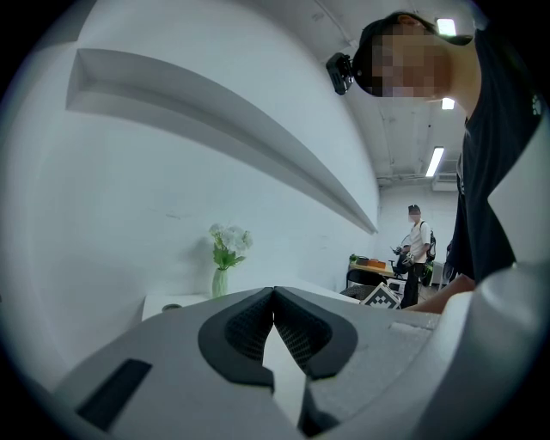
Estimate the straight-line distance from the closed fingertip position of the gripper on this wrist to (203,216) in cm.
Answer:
44.3

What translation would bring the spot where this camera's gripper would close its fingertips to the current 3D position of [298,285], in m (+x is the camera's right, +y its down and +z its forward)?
(0.132, 0.328, 0.599)

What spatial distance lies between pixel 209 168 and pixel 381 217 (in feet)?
15.769

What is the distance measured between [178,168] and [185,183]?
6.2 centimetres

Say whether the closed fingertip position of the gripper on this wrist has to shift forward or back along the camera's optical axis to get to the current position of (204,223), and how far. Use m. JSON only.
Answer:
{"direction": "forward", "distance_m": 0.345}

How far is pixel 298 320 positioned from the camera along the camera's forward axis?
6.8cm

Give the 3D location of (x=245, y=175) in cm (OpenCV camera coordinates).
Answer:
(-13.6, -20.9, 57.0)

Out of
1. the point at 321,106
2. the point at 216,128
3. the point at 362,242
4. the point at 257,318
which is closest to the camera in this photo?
the point at 257,318

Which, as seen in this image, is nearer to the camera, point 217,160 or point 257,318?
point 257,318

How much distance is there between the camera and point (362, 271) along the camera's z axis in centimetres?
116.7

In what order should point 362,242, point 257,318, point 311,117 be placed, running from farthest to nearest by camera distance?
point 362,242 > point 311,117 > point 257,318

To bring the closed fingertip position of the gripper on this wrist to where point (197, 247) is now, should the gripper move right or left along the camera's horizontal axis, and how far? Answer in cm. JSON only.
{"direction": "left", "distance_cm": 29.7}

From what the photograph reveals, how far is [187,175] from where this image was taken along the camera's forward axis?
40.4cm

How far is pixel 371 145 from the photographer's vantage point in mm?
2234

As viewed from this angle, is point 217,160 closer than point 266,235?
Yes

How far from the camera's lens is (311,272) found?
0.975m

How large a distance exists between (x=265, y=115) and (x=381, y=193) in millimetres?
4813

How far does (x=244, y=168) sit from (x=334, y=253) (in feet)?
4.004

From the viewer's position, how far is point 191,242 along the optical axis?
1.375 feet

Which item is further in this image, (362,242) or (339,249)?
(362,242)

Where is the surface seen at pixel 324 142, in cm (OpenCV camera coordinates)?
(33.1, -52.9, 75.8)

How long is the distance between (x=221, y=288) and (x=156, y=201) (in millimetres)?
369

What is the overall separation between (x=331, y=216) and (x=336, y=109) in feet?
3.700

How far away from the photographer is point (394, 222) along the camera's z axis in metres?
3.218

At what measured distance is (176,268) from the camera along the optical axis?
37.9cm

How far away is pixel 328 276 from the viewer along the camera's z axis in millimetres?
1218

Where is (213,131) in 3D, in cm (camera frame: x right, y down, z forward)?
(-25.9, -37.8, 45.4)
